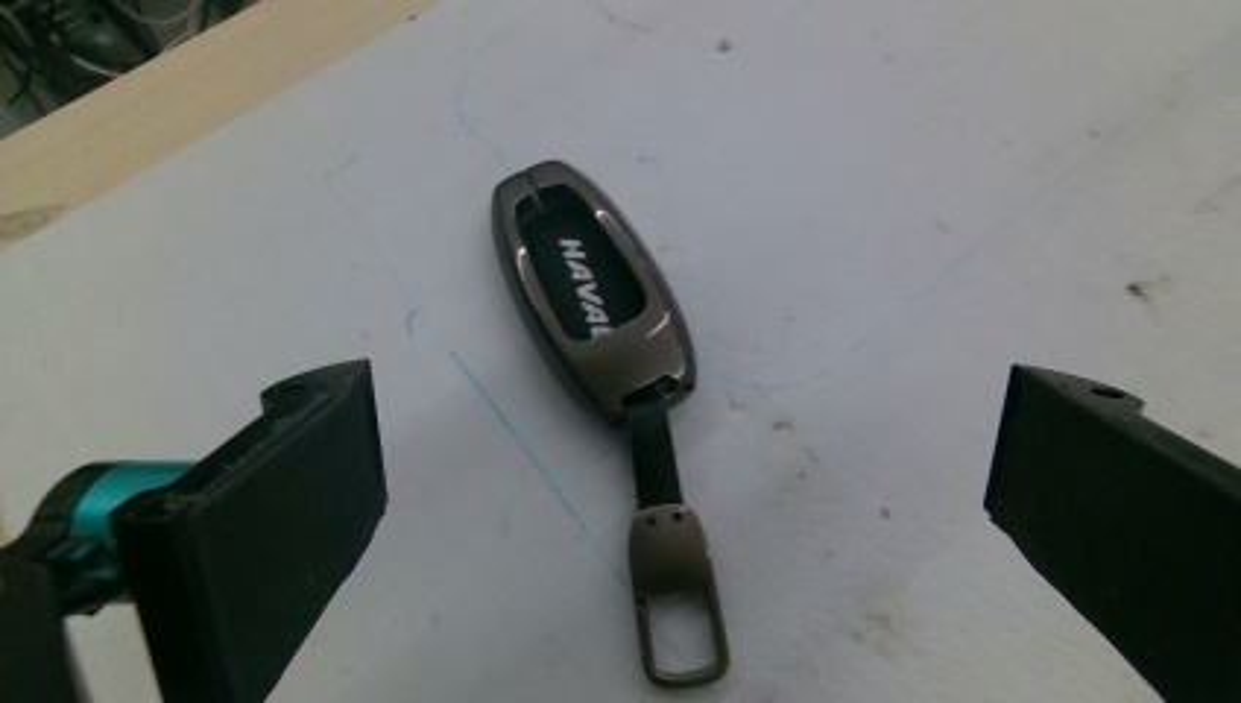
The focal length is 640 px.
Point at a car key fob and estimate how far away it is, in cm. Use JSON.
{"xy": [586, 285], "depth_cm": 18.3}
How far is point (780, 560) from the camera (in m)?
0.166
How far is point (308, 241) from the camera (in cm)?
21.5
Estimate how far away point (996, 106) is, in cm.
21.6
